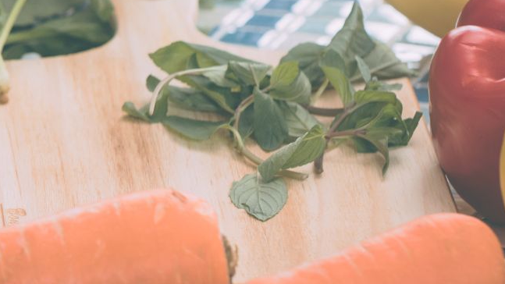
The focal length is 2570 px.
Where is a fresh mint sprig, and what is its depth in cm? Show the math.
Pixel: (282, 105)
Edge pixels: (126, 111), (420, 115)
Size in pixels = √((420 − 126)² + (115 − 111)²) = 294 px
Physical size ≈ 11.4 cm
Depth = focal length × physical size / size in pixels = 2570 × 11.4 / 294 = 99.7 cm
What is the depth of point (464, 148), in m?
0.95
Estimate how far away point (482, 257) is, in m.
0.88
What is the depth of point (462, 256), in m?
0.88
